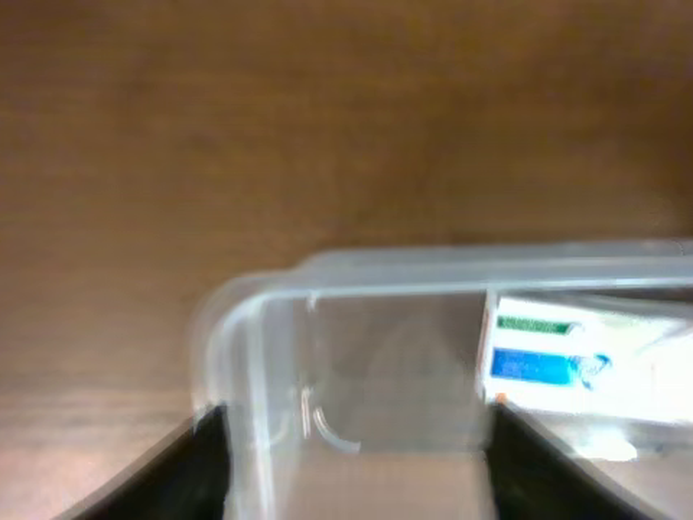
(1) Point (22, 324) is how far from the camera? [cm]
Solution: 25.6
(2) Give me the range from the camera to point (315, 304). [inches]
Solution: 9.5
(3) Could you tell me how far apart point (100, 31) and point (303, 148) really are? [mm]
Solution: 113
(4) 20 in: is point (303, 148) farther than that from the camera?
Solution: no
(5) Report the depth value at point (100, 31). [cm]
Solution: 22.9
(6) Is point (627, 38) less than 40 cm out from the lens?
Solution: yes
